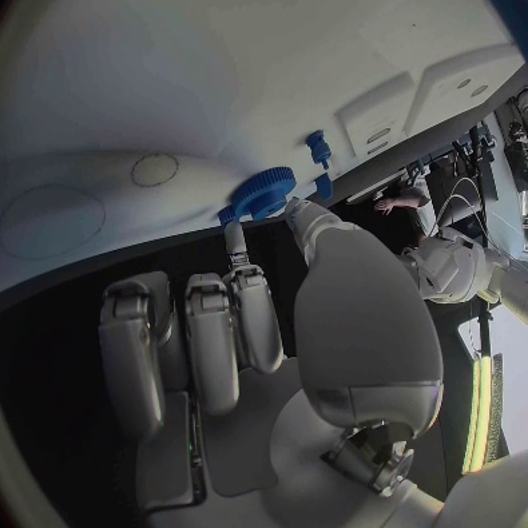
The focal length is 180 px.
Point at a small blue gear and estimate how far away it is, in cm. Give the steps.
Pixel: (265, 193)
Edge pixels: (235, 210), (294, 176)
Apparent size = √((294 - 235)² + (210 - 176)²) = 68 px
Physical size ≈ 5.5 cm
Distance from the camera = focal length · physical size / apparent size = 180 · 5.5 / 68 = 14.6 cm
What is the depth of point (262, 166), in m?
0.12
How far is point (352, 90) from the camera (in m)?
0.08
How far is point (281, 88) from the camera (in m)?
0.06
